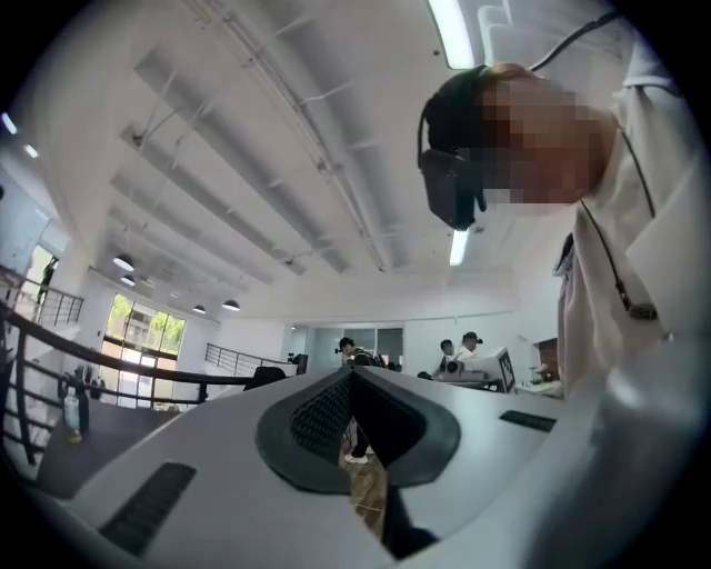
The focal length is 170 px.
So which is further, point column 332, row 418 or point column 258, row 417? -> point column 332, row 418
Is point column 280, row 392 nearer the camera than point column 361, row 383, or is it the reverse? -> point column 280, row 392
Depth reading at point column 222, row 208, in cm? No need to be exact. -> 218
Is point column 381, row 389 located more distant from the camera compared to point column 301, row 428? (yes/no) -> yes
